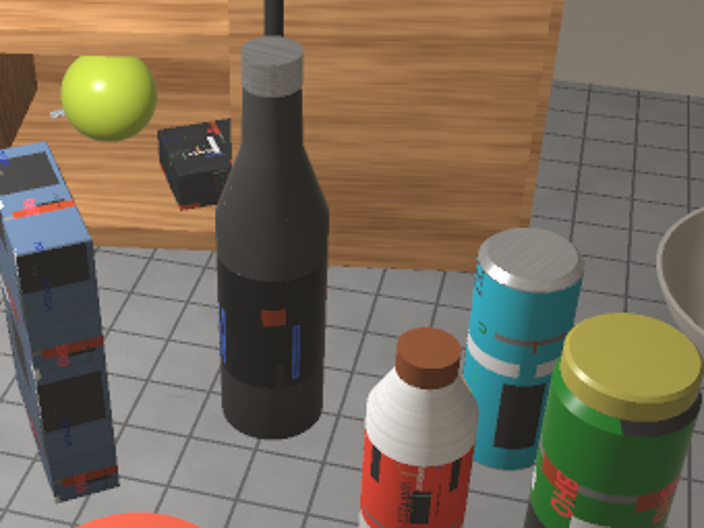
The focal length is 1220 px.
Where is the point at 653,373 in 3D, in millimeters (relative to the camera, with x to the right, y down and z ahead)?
(132, 48, 549)

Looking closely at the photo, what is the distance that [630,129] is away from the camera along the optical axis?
3.271 ft

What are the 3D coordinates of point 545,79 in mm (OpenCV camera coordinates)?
(117, -112, 762)

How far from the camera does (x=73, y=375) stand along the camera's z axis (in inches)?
23.86

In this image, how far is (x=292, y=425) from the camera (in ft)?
2.286

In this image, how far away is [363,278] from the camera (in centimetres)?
82.6

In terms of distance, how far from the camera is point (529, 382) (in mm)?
645

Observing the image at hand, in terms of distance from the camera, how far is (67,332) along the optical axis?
1.932ft

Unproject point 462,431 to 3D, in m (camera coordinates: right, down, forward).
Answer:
(0.052, 0.079, 0.584)

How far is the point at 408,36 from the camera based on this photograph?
730 millimetres

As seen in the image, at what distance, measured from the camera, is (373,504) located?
0.616 meters

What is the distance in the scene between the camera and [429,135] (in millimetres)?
770
